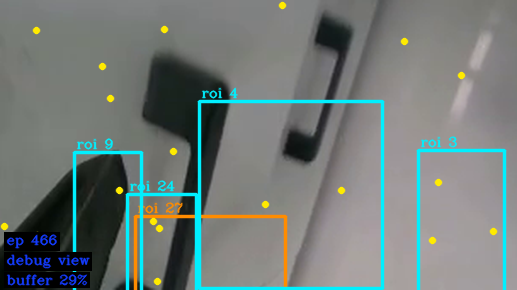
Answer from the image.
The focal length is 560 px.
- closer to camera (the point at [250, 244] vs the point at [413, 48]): the point at [250, 244]
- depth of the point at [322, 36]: 370 millimeters
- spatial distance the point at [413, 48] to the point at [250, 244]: 288 millimeters
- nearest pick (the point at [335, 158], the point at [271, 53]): the point at [271, 53]
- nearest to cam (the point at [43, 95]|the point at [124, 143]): the point at [43, 95]
